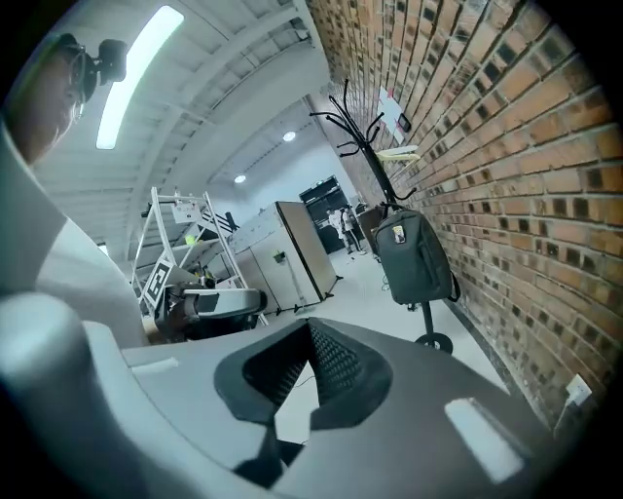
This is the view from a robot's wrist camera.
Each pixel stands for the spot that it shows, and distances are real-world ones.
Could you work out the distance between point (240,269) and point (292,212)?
1.58 m.

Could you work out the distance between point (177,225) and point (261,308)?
1.96 m.

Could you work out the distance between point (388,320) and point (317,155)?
5.87 m.

